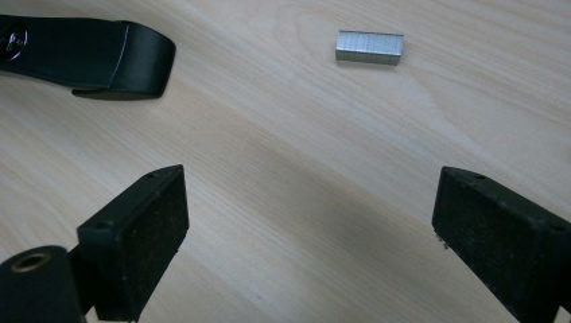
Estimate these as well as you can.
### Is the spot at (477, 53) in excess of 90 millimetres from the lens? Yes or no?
Yes.

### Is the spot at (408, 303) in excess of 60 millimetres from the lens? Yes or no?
Yes.

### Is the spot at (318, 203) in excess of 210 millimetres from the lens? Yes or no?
No.

